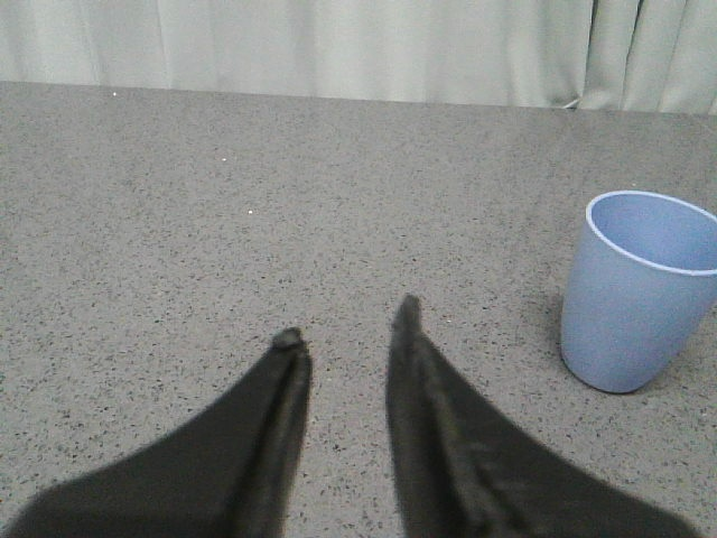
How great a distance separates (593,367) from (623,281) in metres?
0.072

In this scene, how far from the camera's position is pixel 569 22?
65.9cm

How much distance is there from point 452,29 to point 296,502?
0.571 meters

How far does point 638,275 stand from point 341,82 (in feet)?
1.684

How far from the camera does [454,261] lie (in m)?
0.446

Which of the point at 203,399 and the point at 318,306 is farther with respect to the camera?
the point at 318,306

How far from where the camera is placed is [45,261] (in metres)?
0.420

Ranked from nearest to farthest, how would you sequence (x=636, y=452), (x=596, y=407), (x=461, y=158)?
(x=636, y=452), (x=596, y=407), (x=461, y=158)

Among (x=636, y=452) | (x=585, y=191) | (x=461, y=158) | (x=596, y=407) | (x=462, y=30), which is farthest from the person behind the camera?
(x=462, y=30)

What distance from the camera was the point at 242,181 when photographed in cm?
53.5

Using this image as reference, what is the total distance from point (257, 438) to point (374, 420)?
0.255 m

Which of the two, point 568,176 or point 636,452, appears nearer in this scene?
point 636,452

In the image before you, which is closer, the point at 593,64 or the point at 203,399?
the point at 203,399

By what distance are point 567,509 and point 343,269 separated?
370mm

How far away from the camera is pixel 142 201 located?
496 mm

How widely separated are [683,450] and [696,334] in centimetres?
10.9

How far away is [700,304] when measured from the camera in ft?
0.936

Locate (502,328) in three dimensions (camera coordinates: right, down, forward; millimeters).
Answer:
(100, 59, 384)

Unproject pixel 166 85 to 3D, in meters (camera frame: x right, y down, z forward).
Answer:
(-0.247, -0.203, 0.708)

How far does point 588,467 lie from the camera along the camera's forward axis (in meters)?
0.299

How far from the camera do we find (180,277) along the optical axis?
0.412 metres

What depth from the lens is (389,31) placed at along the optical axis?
0.675 meters

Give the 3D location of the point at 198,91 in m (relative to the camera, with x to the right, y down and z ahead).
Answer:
(-0.208, -0.198, 0.714)
